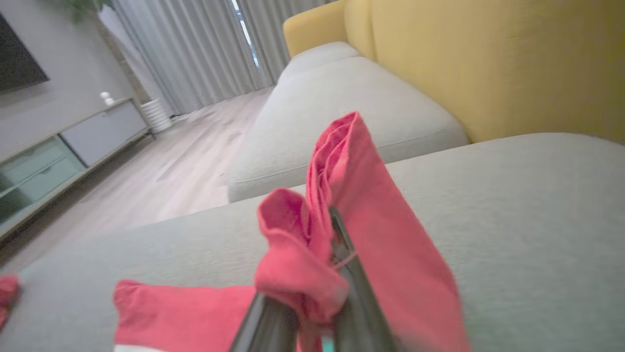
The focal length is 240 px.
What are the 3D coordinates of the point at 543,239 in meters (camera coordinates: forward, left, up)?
(0.198, -0.197, -0.037)

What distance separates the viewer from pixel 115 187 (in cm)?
182.6

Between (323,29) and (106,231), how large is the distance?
2372mm

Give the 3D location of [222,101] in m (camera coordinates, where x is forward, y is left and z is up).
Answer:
(3.440, 1.291, 1.361)

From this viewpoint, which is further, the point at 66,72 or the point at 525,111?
the point at 66,72

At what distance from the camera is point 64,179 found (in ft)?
5.679

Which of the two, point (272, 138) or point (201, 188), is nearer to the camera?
point (272, 138)

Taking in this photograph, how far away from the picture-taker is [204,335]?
0.568 feet

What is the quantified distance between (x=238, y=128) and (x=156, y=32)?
7.297 ft

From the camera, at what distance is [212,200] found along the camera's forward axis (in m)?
1.218

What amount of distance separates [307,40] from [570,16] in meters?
2.421

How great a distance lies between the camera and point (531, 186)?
0.251 m

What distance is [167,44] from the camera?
121.33 inches

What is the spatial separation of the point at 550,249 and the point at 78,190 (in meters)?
2.944

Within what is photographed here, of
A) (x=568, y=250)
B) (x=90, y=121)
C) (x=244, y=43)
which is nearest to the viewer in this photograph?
(x=568, y=250)

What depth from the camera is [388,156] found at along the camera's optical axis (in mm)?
489

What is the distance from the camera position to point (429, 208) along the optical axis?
261mm

